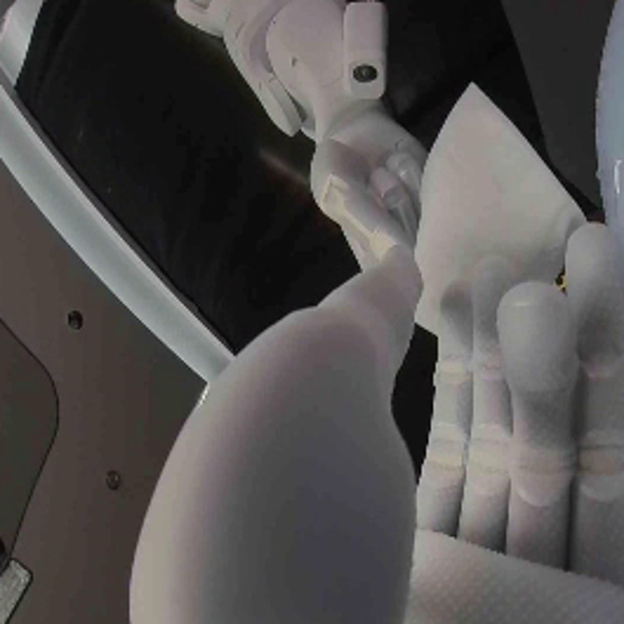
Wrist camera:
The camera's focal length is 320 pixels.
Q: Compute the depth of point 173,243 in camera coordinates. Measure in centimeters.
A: about 141.3 centimeters
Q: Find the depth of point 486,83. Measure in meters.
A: about 0.882 meters
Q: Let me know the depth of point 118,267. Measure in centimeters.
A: about 137.0 centimeters
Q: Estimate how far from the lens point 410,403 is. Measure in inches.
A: about 35.8 inches
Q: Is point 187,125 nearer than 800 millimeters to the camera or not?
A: no
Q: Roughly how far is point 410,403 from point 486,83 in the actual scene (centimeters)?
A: about 89.3 centimeters
